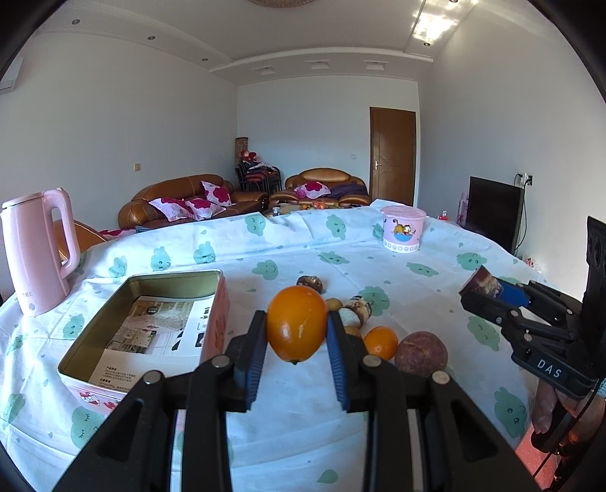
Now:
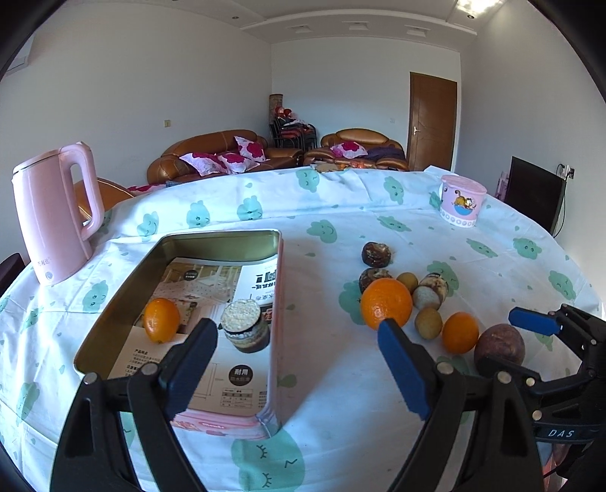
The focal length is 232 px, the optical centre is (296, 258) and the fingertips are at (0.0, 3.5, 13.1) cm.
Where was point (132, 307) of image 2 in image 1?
[104, 335]
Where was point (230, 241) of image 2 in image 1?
[184, 281]
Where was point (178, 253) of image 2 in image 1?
[143, 292]
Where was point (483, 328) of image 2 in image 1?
[402, 338]
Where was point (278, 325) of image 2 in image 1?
[215, 346]
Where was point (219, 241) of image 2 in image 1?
[175, 281]
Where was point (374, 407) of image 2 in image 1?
[292, 408]
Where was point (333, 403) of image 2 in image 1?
[258, 405]
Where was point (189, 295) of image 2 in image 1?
[151, 325]
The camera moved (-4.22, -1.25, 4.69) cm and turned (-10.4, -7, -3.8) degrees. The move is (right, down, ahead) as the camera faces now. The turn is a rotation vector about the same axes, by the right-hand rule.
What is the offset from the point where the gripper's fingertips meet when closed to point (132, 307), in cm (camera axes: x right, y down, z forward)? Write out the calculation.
Match in image 1: (104, 335)
Lens distortion: too large to triangulate
Depth ≈ 18.5 cm
Right of the camera ≈ -16.3 cm
Down from the camera ≈ 4.9 cm
From the fingertips = (right, down, depth) − fingertips = (-16.3, 4.9, 18.5) − (0.0, 3.5, 13.1) = (-16.3, 1.4, 5.4) cm
Between the fingers? no
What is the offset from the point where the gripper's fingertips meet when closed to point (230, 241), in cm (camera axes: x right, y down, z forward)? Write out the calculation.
Match in image 1: (184, 281)
Lens distortion: too large to triangulate
Depth ≈ 26.3 cm
Right of the camera ≈ -7.8 cm
Down from the camera ≈ -2.0 cm
From the fingertips = (right, down, depth) − fingertips = (-7.8, -2.0, 26.3) − (0.0, 3.5, 13.1) = (-7.8, -5.5, 13.2) cm
Between the fingers? no
